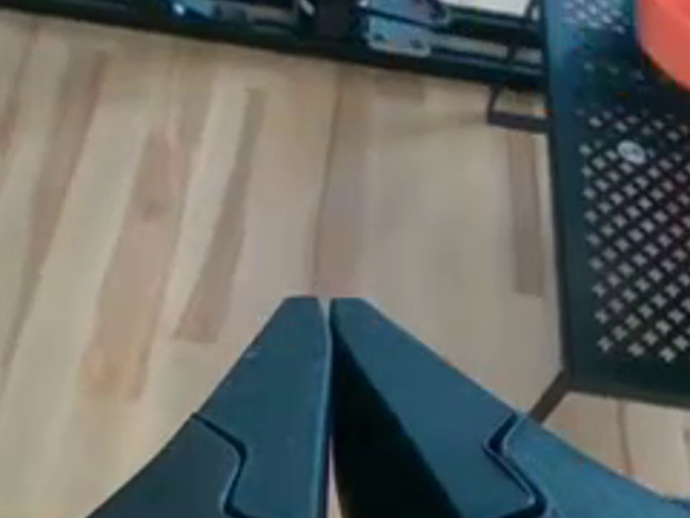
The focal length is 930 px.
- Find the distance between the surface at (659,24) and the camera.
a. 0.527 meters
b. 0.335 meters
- a.
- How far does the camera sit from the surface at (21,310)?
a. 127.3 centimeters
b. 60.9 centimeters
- b.
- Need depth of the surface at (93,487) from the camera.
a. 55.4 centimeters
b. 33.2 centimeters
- a.
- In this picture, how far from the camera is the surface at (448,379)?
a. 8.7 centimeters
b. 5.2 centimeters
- a.
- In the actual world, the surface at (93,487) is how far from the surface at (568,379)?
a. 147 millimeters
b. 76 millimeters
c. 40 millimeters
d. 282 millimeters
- d.
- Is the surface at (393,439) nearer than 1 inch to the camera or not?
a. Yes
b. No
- b.
